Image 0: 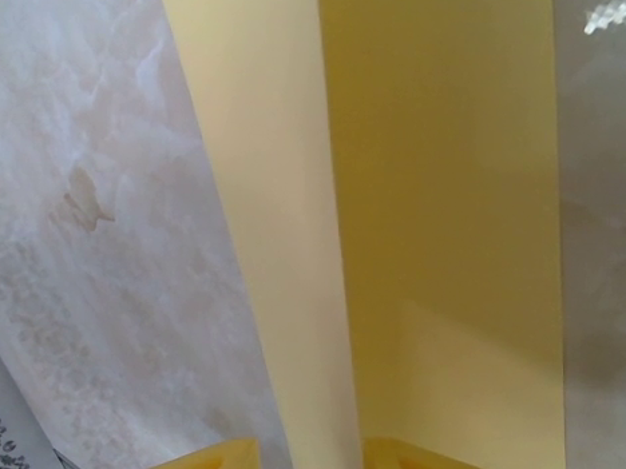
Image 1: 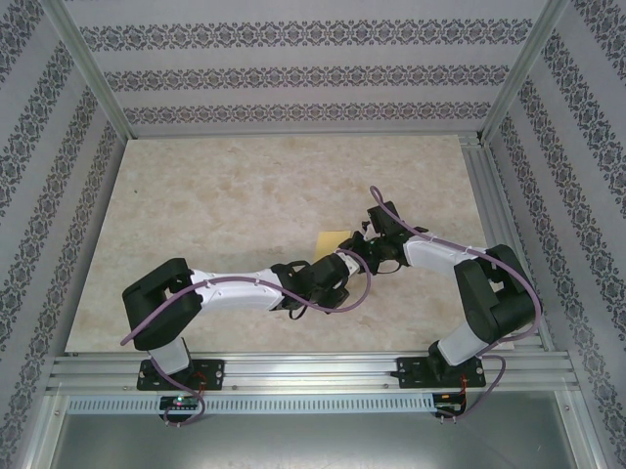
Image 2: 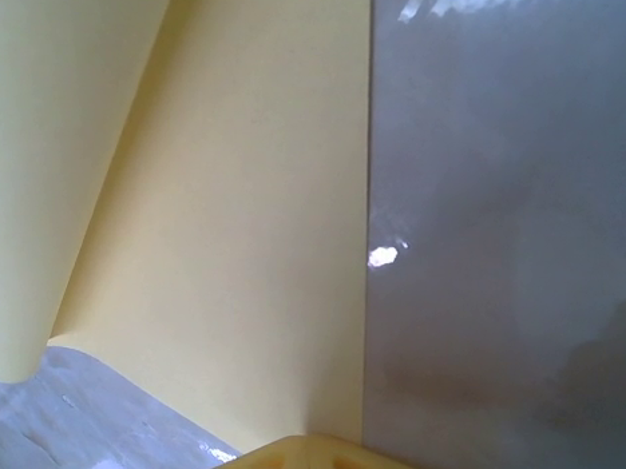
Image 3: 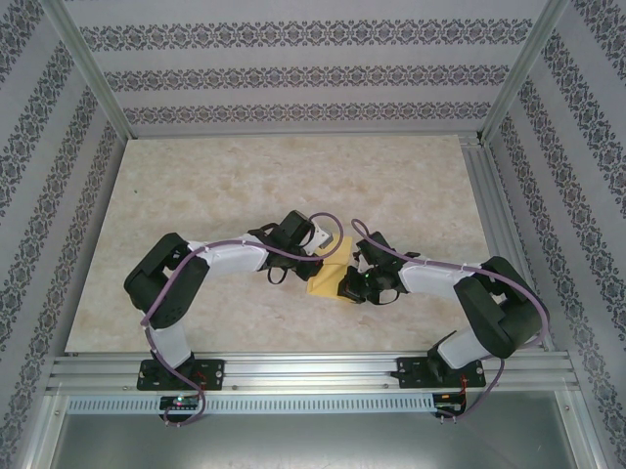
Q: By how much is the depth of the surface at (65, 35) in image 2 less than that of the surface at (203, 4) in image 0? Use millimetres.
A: 55
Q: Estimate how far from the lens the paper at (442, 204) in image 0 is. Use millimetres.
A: 95
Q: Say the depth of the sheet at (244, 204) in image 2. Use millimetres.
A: 77
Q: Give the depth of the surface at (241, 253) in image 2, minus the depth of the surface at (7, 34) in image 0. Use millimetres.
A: -127
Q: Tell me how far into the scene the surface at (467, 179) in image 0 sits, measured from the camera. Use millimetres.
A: 92
